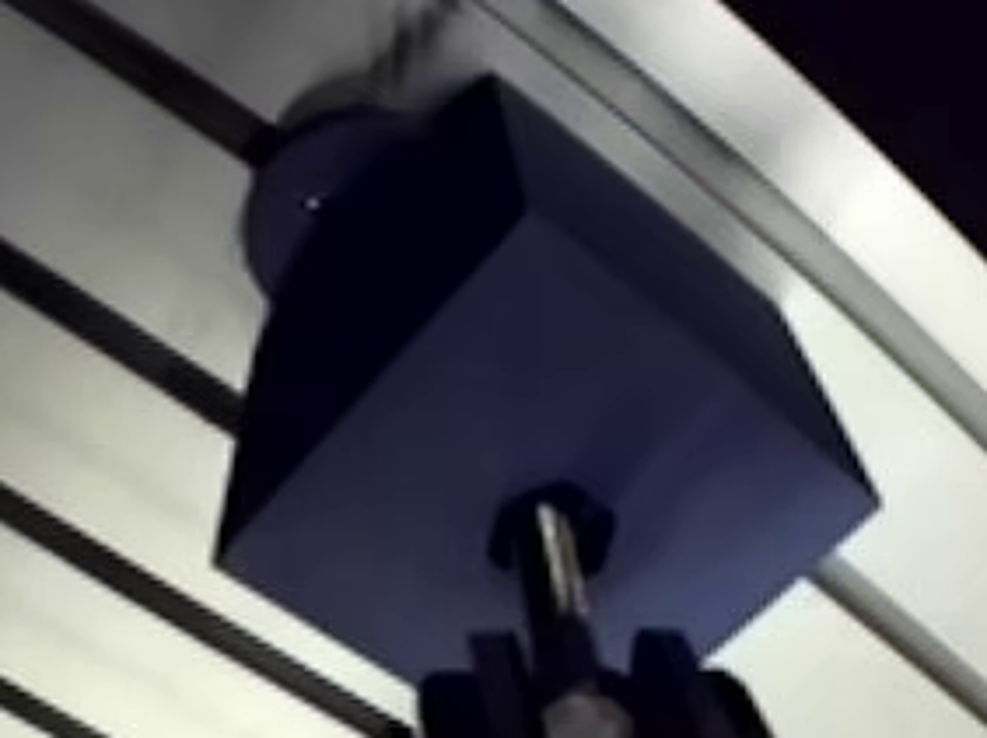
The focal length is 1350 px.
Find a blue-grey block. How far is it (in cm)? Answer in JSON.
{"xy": [516, 344], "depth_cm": 18.3}
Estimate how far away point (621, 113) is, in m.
0.235
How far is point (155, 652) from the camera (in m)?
0.311
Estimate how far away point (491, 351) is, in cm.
18.3
